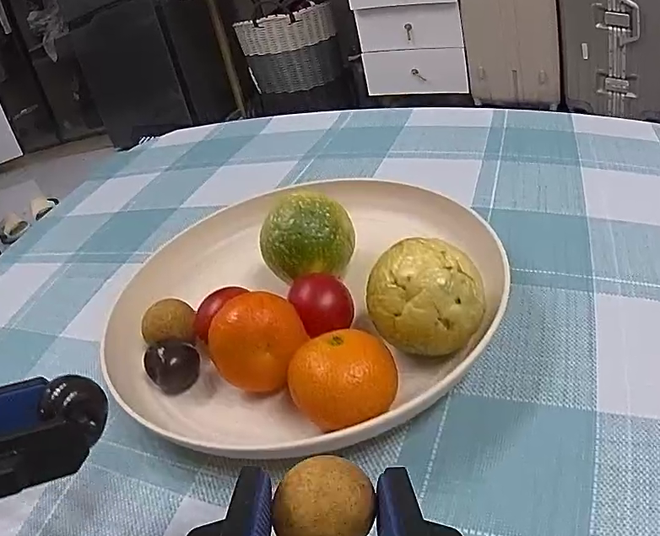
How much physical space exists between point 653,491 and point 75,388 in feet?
0.660

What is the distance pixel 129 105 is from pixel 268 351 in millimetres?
2160

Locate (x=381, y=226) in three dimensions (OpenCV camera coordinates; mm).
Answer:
(29, -24, 298)

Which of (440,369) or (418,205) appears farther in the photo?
(418,205)

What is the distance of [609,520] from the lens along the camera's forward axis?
14.1 centimetres

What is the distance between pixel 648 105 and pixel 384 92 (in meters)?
0.861

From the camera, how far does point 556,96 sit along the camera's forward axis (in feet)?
4.800

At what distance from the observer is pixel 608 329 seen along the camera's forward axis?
212 mm

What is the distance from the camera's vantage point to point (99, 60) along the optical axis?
6.385 feet

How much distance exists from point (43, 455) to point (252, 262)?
0.186 metres

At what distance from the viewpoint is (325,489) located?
0.107 metres

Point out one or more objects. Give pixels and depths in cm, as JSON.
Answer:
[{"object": "plum", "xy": [83, 405], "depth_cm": 14.8}, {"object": "plate", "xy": [163, 283], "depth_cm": 28.5}]

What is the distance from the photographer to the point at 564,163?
0.350 metres

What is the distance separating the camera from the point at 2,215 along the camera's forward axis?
6.722 feet

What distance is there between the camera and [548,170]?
1.124ft

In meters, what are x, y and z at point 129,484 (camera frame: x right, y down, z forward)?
(-0.085, 0.089, 0.192)

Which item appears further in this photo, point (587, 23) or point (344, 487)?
point (587, 23)

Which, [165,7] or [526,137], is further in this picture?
[165,7]
